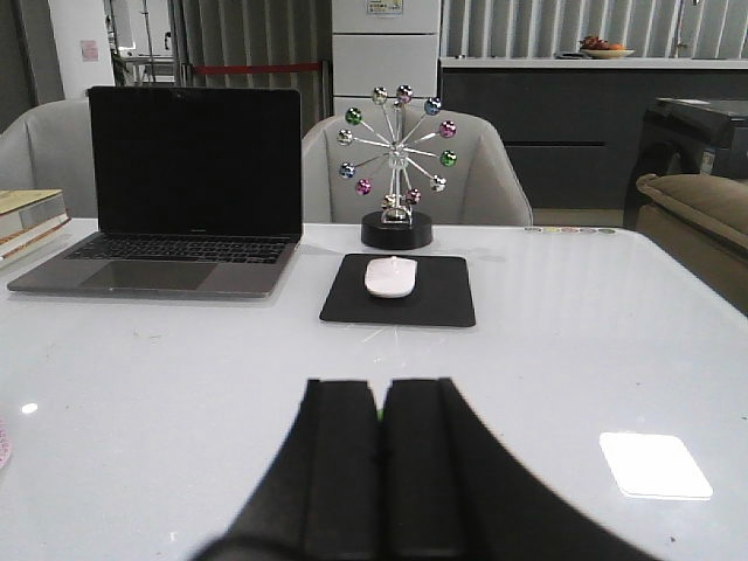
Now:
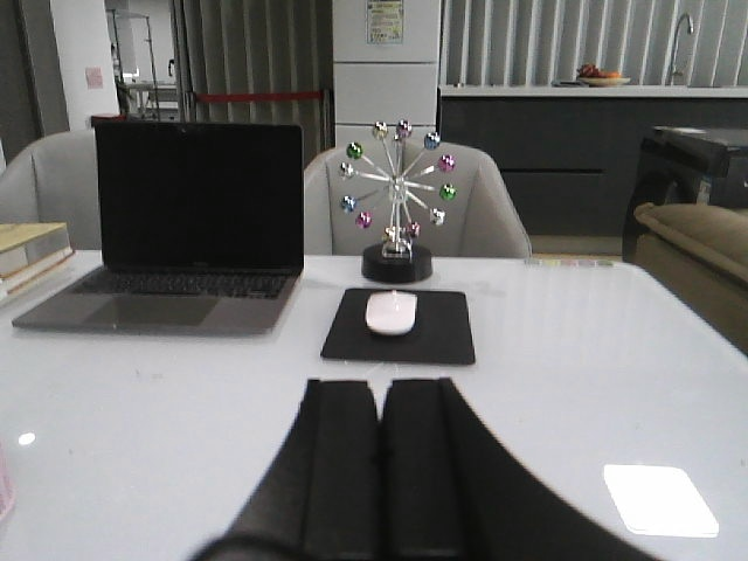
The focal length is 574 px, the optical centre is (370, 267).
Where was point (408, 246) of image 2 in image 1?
[408, 212]
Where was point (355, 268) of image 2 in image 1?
[355, 234]
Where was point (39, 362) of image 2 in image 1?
[35, 325]
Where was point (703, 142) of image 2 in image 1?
[706, 112]
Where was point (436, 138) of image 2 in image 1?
[437, 103]
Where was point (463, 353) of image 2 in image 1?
[463, 316]
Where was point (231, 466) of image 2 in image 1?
[230, 423]
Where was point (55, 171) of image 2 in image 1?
[50, 139]
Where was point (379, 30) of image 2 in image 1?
[378, 1]
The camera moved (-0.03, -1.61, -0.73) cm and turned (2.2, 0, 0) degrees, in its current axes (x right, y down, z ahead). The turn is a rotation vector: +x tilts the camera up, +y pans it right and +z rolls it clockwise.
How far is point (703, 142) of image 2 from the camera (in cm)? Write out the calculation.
Same point in image 1: (706, 112)
Lens distortion: small
Without the rotation = (706, 112) rotated by (-2.2, 0, 0) degrees = (703, 135)
Disparity in y = 135 - 142 = -7 px, too small to triangulate
Depth ≈ 172.5 cm
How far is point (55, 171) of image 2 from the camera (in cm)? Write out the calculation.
Same point in image 1: (50, 139)
Lens distortion: small
Without the rotation = (50, 139) rotated by (-2.2, 0, 0) degrees = (52, 162)
Disparity in y = 162 - 171 = -9 px, too small to triangulate
Depth ≈ 119.4 cm
